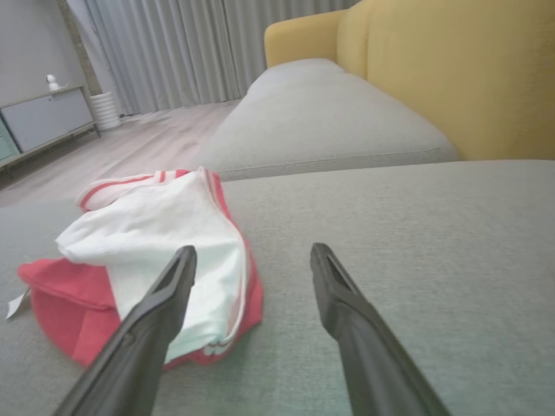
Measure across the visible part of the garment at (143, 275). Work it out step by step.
Real span ≈ 14.9 cm
Opposite edges: (37, 318), (242, 237)
Apparent span = sqrt((242 - 37)^2 + (318 - 237)^2) = 220 px
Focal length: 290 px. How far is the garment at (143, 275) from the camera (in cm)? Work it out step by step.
Depth = focal length * real span / apparent span = 290 * 14.9 / 220 = 19.6 cm
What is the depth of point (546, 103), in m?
0.40
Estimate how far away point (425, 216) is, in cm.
25.7
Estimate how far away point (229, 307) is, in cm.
16.3
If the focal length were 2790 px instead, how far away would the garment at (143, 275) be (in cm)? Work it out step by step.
Depth = focal length * real span / apparent span = 2790 * 14.9 / 220 = 189.0 cm
